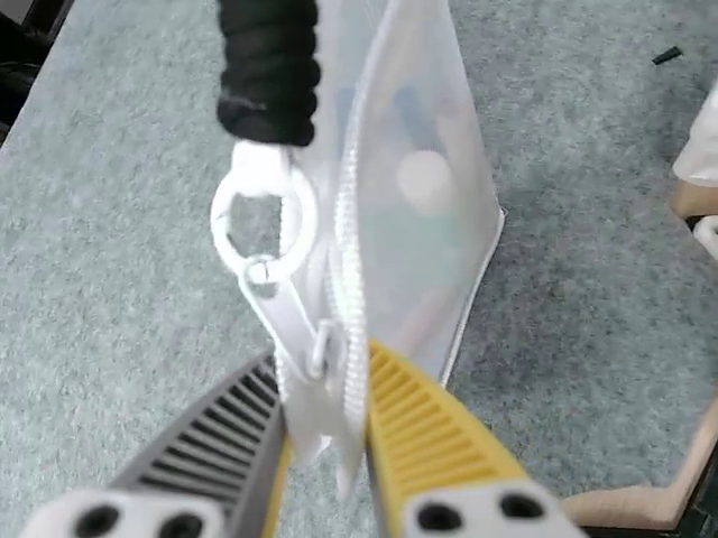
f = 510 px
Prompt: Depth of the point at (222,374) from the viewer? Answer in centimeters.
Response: 33.3 centimeters

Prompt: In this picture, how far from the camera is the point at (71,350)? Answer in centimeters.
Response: 37.9 centimeters

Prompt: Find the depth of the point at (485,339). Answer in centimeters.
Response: 28.2 centimeters

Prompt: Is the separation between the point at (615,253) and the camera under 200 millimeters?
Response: No

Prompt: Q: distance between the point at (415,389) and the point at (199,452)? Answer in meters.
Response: 0.047 meters

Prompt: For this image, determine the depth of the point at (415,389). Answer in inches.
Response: 4.4 inches

